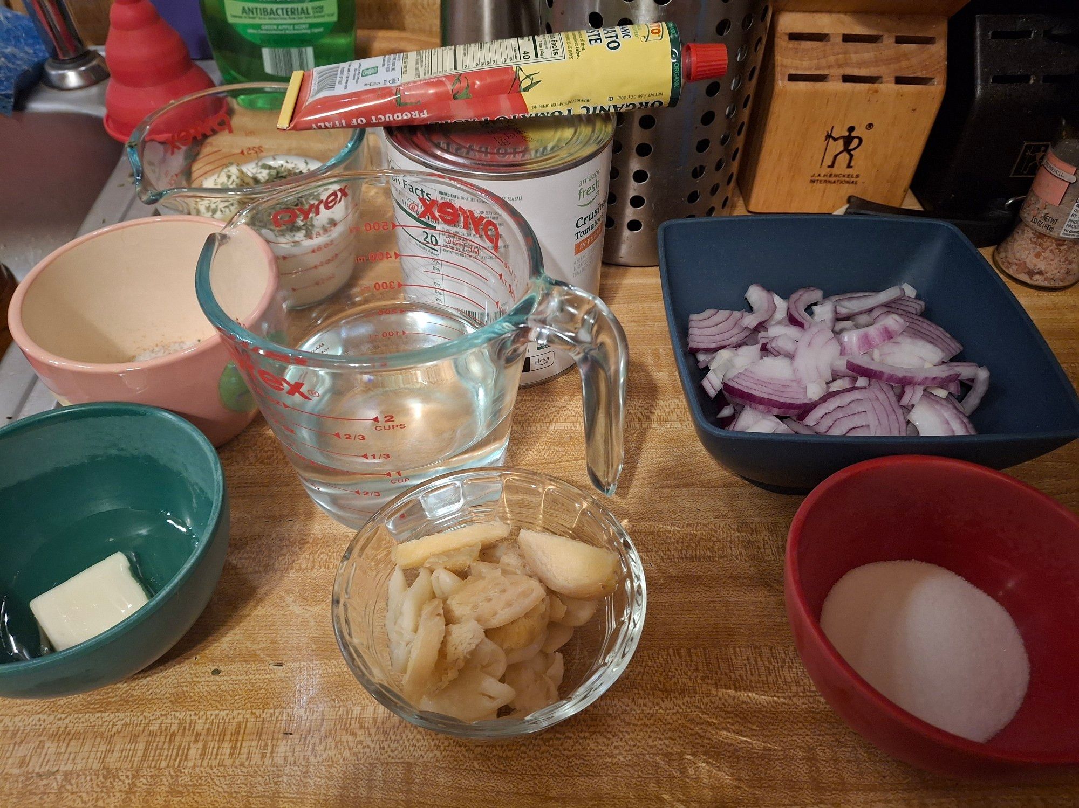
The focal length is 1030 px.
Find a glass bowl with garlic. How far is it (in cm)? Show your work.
Location: (489, 602)
Endpoints: (333, 622), (644, 585)
Size in the image = sqrt((644 - 333)**2 + (622 - 585)**2) = 313 px
Actual size ~ 11.0 cm
Depth = focal length * actual size / size in the image = 1030 * 11.0 / 313 = 36.2 cm
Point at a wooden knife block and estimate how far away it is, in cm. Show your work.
Location: (842, 109)
Endpoints: (756, 210), (922, 16)
Size in the image = sqrt((922 - 756)**2 + (210 - 16)**2) = 255 px
Actual size ~ 12.8 cm
Depth = focal length * actual size / size in the image = 1030 * 12.8 / 255 = 51.7 cm
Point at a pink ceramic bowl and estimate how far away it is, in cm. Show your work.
Location: (141, 321)
Endpoints: (12, 302), (255, 319)
Size in the image = sqrt((255 - 12)**2 + (319 - 302)**2) = 244 px
Actual size ~ 10.3 cm
Depth = focal length * actual size / size in the image = 1030 * 10.3 / 244 = 43.5 cm
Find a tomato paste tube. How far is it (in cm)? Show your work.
Location: (504, 77)
Endpoints: (284, 103), (724, 58)
Size in the image = sqrt((724 - 284)**2 + (103 - 58)**2) = 442 px
Actual size ~ 18.0 cm
Depth = focal length * actual size / size in the image = 1030 * 18.0 / 442 = 41.9 cm
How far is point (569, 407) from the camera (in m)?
0.466
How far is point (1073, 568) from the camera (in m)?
0.359
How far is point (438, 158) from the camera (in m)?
0.414
